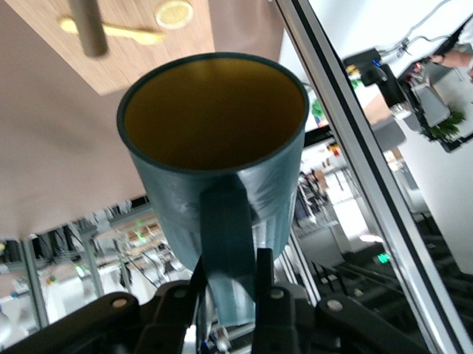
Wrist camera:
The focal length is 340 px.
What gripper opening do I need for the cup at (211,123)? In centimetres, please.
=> Maybe 6.7 centimetres.
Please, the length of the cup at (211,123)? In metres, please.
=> About 0.108 metres.
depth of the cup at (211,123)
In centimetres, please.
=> Estimated at 18.5 centimetres.
